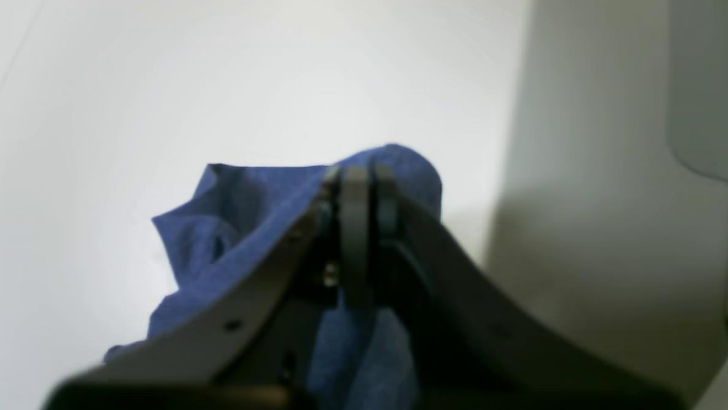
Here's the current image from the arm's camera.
Query: what depth is point (64, 184) at
In inches, please. Answer in JSON.
Result: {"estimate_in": 10.1}
Query: Find the depth of point (354, 204). In inches, please. Answer in JSON.
Result: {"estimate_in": 3.6}
Query: Work out how far point (184, 91) is from the camera's viewpoint. In inches, please. Answer in JSON.
Result: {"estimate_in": 10.7}
Query: How far away from the viewer does point (452, 68) sit, in inches? Answer in JSON.
Result: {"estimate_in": 10.9}
Query: depth of point (34, 10)
In inches, please. Answer in JSON.
Result: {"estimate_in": 11.5}
